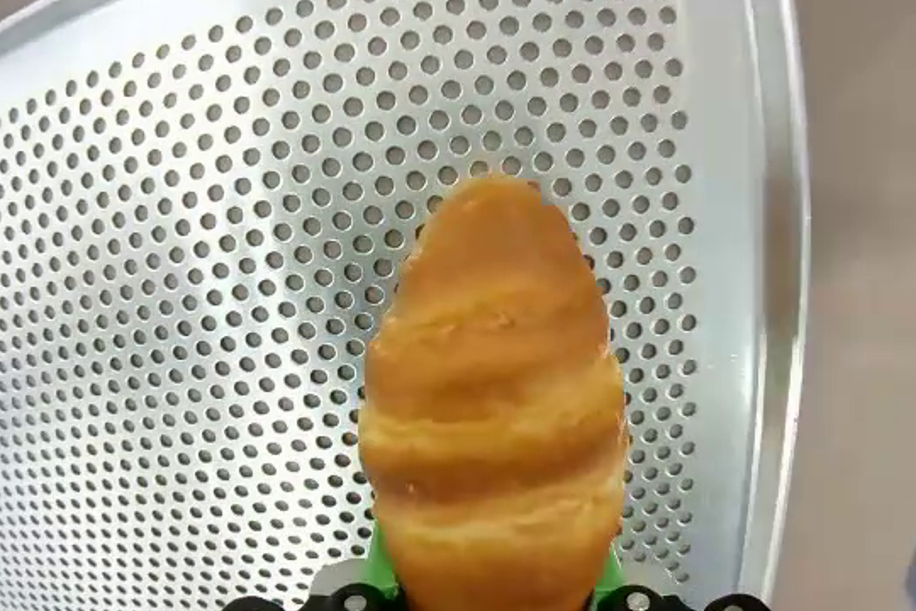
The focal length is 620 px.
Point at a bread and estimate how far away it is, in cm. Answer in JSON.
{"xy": [492, 426], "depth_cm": 10.3}
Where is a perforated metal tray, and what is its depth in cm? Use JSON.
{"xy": [206, 146], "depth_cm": 14.5}
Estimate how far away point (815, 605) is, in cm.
21.9
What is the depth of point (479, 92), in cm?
14.4
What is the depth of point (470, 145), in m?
0.147
